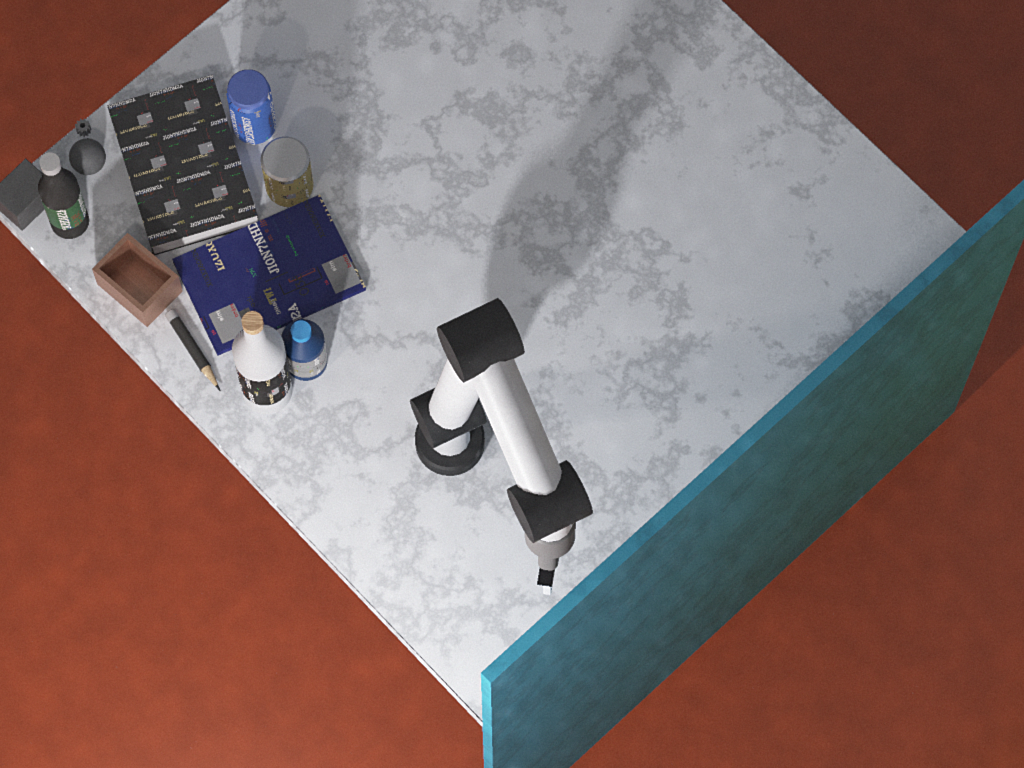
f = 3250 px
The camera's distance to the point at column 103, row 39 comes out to 5.86 metres.
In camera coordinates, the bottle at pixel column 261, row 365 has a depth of 4.70 metres.
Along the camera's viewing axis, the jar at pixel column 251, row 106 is 4.90 metres out.
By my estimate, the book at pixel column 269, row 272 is 4.95 metres from the camera.
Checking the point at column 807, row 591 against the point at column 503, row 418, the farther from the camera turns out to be the point at column 807, row 591.
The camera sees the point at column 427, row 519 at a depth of 4.84 metres.
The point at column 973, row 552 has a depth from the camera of 5.54 metres.
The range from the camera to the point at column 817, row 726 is 5.44 metres.
